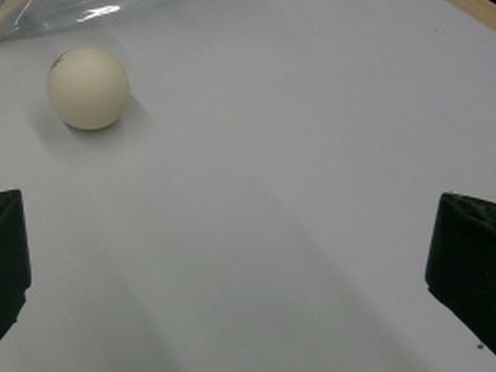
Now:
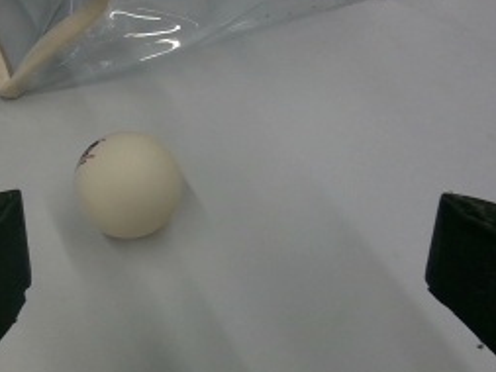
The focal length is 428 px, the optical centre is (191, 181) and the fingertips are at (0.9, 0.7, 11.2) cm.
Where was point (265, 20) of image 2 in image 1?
out of view
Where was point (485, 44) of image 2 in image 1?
[367, 11]
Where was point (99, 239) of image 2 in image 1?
[66, 134]
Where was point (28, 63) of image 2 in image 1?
[4, 11]
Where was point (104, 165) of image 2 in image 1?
[71, 68]
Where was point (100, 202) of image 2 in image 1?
[66, 98]
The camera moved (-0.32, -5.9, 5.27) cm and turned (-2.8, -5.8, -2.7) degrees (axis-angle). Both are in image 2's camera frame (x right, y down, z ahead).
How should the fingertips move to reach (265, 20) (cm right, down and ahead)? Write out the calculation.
In image 1: out of view, so can't triangulate
Depth by eye ≈ 25.3 cm
Right of the camera = (x - centre x) * depth / focal length = (265 - 191) * 25.3 / 428 = 4.4 cm
Down from the camera = (y - centre y) * depth / focal length = (20 - 181) * 25.3 / 428 = -9.5 cm
Offset = (right, down, depth) - fingertips = (4.4, -9.5, 25.3) - (0.9, 0.7, 11.2) = (3.5, -10.2, 14.1) cm
Between the fingers? no
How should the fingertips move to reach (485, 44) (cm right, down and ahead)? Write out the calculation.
In image 1: (367, 11)
Lens distortion: small
Without the rotation = (367, 11) rotated by (2.8, 5.8, 2.7) degrees = (434, -13)
Parallax in y = -13 - 44 = -57 px
Pixels from centre = -13 - 181 = -194 px
Depth = (focal length * move down - pixels from centre * move ahead) / parallax = (428 * (-5.9) - (-194) * 5.27) / (-57) = (-2525.2 - (-1022.38)) / (-57) = -1502.82 / (-57) = 26.4 cm
Right of the camera ≈ 18.3 cm
Down from the camera ≈ -8.6 cm
Offset = (right, down, depth) - fingertips = (18.3, -8.6, 26.4) - (0.9, 0.7, 11.2) = (17.4, -9.3, 15.2) cm
Between the fingers? no
